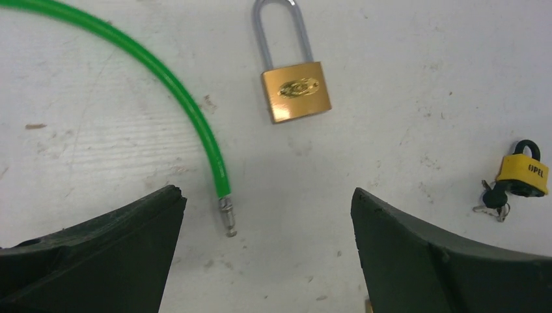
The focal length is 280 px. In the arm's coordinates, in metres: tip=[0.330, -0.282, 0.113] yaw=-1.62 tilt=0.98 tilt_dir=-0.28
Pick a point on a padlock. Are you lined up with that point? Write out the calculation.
Padlock: at (522, 177)
Spot straight below the gripper: (232, 185)
Gap right in the picture: about 0.321 m
Gap up in the picture: about 0.008 m
Picture right, in the arm's axes = (cos(yaw), sin(yaw)) = (cos(-1.62), sin(-1.62)) = (-0.049, -0.999)
Picture up, in the arm's axes = (-sin(yaw), cos(yaw)) = (0.999, -0.049)
Move = gap right * picture right + gap up * picture up = 0.321 * (-0.049, -0.999) + 0.008 * (0.999, -0.049) = (-0.008, -0.321) m
New position = tip + move = (0.330, -0.282) + (-0.008, -0.321) = (0.322, -0.603) m
Length of the move = sqrt((-0.008)^2 + (-0.321)^2) = 0.321 m
Lined up (within 0.02 m)? 0.321 >= 0.02, so no
